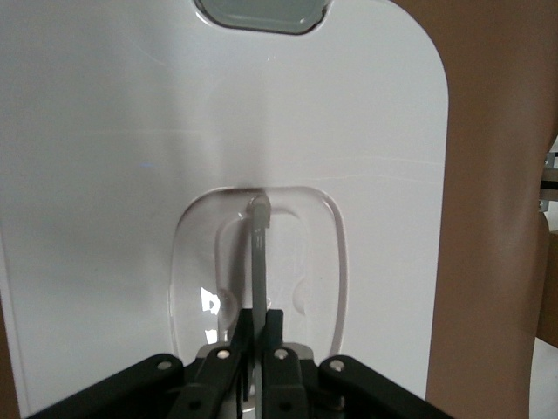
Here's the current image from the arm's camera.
Q1. Which of the two, the spot at pixel (497, 359) or the spot at pixel (51, 224), is further from the camera?
A1. the spot at pixel (497, 359)

Q2. Measure the straight-line distance from the spot at pixel (361, 369) to the spot at pixel (101, 144).
A2. ~0.136 metres

Q3. The spot at pixel (361, 369) is how far from the camera?
A3. ~0.108 metres

